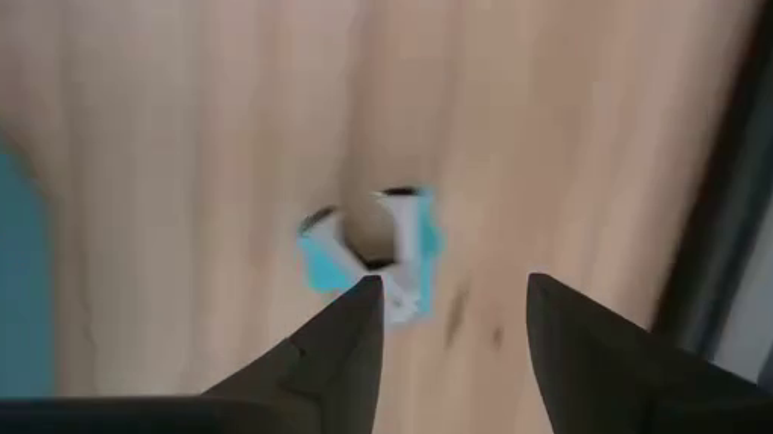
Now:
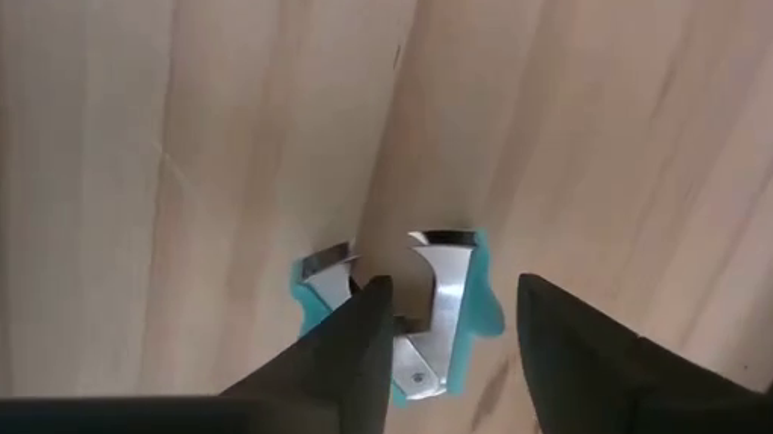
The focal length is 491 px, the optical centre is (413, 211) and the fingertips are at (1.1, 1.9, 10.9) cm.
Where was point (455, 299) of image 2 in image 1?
[414, 235]
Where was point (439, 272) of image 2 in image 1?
[398, 217]
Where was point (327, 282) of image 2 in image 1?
[320, 231]
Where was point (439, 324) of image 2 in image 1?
[405, 257]
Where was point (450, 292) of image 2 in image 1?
[409, 231]
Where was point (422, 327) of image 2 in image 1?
[394, 260]
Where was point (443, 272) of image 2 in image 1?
[401, 217]
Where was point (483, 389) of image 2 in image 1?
[449, 313]
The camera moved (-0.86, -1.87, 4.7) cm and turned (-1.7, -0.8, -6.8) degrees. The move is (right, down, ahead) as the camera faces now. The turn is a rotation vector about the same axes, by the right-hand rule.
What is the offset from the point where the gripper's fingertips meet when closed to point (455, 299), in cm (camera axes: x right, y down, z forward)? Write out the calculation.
Match in image 1: (414, 235)
Lens distortion: small
Corrected for the turn = (414, 235) rotated by (1.7, 0.8, 6.8) degrees = (419, 221)
Shift in y = 221 − 299 = -78 px
Pixels from centre = 221 − 211 = 10 px
Depth = (focal length × move down − pixels from centre × move ahead) ÷ shift = (491 × (-1.87) − 10 × 4.7) ÷ (-78) = (-918.17 − 47) ÷ (-78) = -965.17 ÷ (-78) = 12.4 cm
Right of the camera = (x − centre x) × depth ÷ focal length = (455 − 413) × 12.4 ÷ 491 = 1.1 cm
Down from the camera = (y − centre y) × depth ÷ focal length = (299 − 211) × 12.4 ÷ 491 = 2.2 cm
Offset = (right, down, depth) − fingertips = (1.1, 2.2, 12.4) − (1.1, 1.9, 10.9) = (0.0, 0.3, 1.5) cm
If I closed now, would that point be between the fingertips? maybe
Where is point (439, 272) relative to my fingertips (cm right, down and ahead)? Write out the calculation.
Match in image 1: (398, 217)
Lens distortion: small
Corrected for the turn = (398, 217) rotated by (1.7, 0.8, 6.8) degrees = (405, 201)
Shift in y = 201 − 272 = -71 px
Pixels from centre = 201 − 211 = -10 px
Depth = (focal length × move down − pixels from centre × move ahead) ÷ shift = (491 × (-1.87) − (-10) × 4.7) ÷ (-71) = (-918.17 − (-47)) ÷ (-71) = -871.17 ÷ (-71) = 12.3 cm
Right of the camera = (x − centre x) × depth ÷ focal length = (439 − 413) × 12.3 ÷ 491 = 0.7 cm
Down from the camera = (y − centre y) × depth ÷ focal length = (272 − 211) × 12.3 ÷ 491 = 1.5 cm
Offset = (right, down, depth) − fingertips = (0.7, 1.5, 12.3) − (1.1, 1.9, 10.9) = (-0.4, -0.4, 1.4) cm
If I closed now, would that point be between the fingertips? maybe
